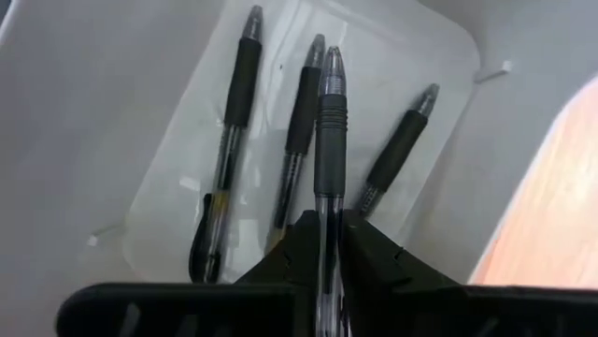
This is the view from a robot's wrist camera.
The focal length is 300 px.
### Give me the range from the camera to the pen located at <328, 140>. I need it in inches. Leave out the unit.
4.0

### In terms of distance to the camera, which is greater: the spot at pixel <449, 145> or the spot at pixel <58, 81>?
spot at pixel <449, 145>

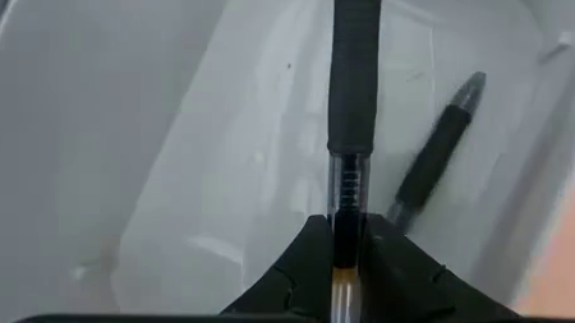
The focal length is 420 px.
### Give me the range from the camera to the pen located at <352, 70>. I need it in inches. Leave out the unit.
3.6

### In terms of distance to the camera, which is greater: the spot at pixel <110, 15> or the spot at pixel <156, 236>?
spot at pixel <156, 236>

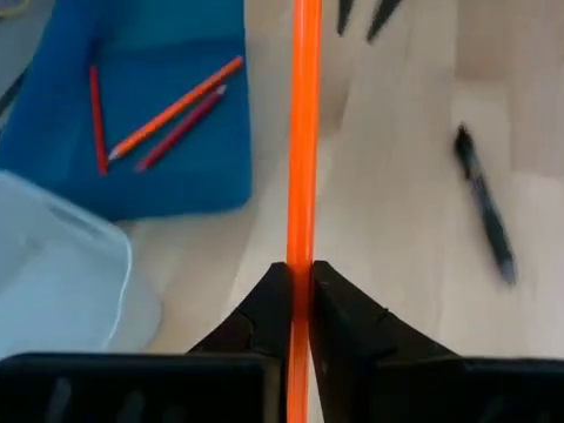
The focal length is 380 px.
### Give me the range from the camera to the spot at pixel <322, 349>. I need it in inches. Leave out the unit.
3.2

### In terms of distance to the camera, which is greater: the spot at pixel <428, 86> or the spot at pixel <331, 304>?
spot at pixel <428, 86>

